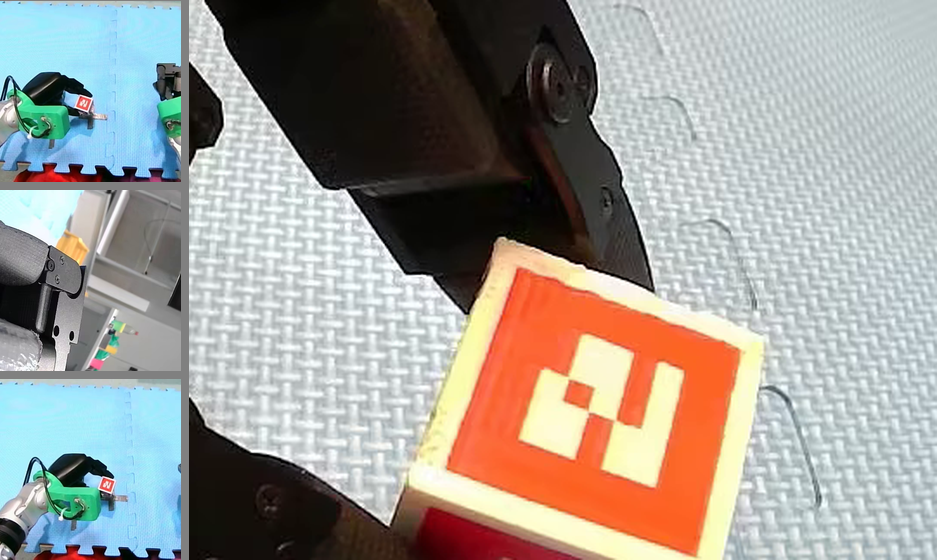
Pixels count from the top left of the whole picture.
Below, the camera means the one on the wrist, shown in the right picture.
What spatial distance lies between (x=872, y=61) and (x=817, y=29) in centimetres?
2.2

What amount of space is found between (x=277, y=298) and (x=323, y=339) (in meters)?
0.013

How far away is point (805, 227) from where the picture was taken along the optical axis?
305 mm

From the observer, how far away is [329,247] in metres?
0.245

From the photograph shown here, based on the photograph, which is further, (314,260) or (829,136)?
(829,136)

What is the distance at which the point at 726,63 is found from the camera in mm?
357

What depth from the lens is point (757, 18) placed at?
38.9cm

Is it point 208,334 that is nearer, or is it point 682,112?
point 208,334

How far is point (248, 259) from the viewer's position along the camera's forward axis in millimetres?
236

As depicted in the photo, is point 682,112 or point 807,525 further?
point 682,112

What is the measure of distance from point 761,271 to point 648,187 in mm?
36

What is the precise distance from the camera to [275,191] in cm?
25.4

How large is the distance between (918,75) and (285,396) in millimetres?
273

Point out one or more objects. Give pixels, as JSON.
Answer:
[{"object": "cube", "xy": [594, 438]}]

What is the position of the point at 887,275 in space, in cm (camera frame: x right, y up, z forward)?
(8.7, 0.1, 30.1)

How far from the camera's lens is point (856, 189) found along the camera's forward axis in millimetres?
326

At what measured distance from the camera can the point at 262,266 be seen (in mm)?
235

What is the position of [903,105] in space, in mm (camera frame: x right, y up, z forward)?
(116, 59, 374)
